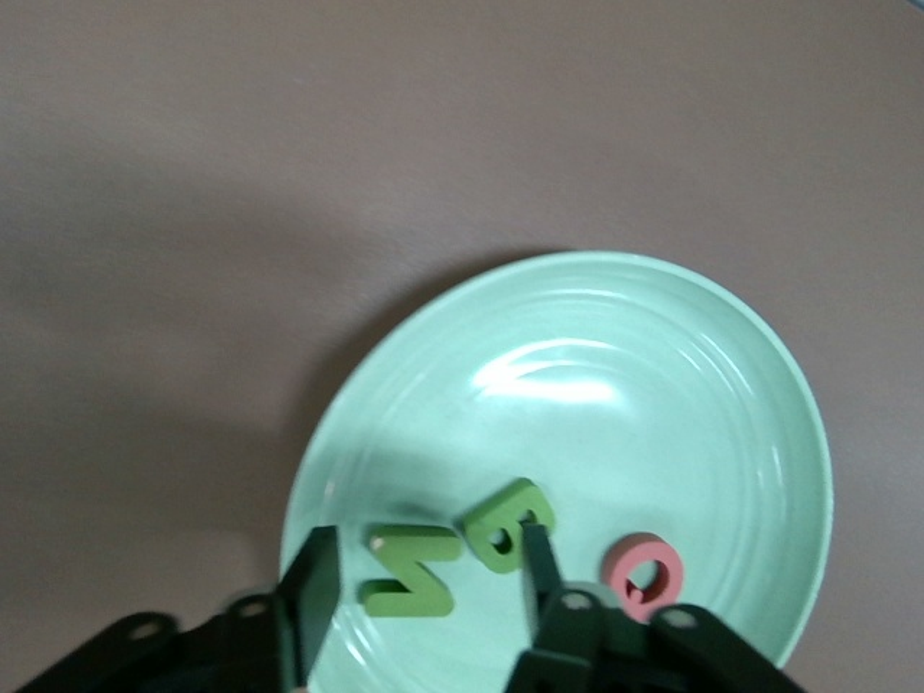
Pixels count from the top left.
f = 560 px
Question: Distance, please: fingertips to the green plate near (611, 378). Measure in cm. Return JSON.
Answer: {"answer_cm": 8.7}

